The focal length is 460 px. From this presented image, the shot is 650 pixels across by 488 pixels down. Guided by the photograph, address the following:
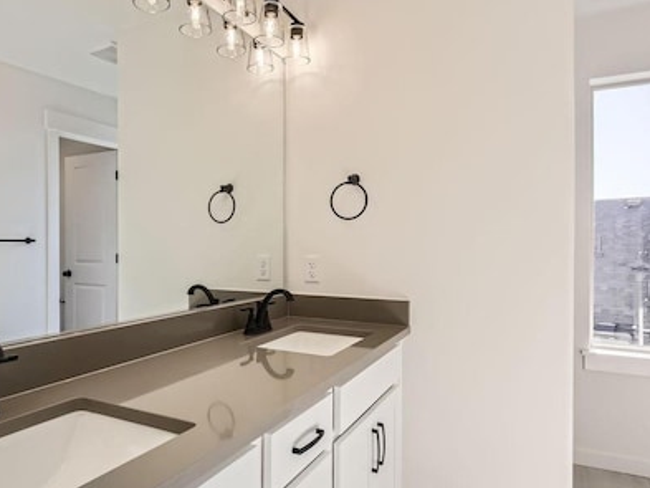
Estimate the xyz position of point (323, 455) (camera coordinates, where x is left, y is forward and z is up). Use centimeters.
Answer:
(1, 117, -54)

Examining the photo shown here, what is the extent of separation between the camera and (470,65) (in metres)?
1.91

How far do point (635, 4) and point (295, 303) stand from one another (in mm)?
2452

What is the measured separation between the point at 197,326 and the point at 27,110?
86 cm

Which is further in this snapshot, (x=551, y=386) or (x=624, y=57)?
(x=624, y=57)

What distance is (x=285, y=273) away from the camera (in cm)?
217

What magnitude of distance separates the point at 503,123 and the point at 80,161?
1503mm

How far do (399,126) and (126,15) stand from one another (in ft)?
3.67

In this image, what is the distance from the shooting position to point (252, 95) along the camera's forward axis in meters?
2.03

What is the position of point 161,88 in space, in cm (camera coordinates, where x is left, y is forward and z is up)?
(56, 154, 53)

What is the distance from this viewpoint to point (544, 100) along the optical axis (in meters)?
1.81

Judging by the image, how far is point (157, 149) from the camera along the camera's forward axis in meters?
1.50

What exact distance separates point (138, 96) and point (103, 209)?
0.39 m

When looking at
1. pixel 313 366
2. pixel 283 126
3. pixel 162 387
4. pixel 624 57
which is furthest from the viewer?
pixel 624 57

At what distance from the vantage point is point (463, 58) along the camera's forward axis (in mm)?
1924

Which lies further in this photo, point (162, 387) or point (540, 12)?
point (540, 12)

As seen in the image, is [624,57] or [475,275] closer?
[475,275]

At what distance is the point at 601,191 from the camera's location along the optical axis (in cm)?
289

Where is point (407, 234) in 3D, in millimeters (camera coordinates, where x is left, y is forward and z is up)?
(-330, 1975, 37)

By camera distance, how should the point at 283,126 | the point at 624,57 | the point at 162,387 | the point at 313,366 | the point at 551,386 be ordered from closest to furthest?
the point at 162,387 < the point at 313,366 < the point at 551,386 < the point at 283,126 < the point at 624,57

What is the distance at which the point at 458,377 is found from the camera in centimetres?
189

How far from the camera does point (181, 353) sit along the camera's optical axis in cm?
142

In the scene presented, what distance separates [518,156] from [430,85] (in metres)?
0.45
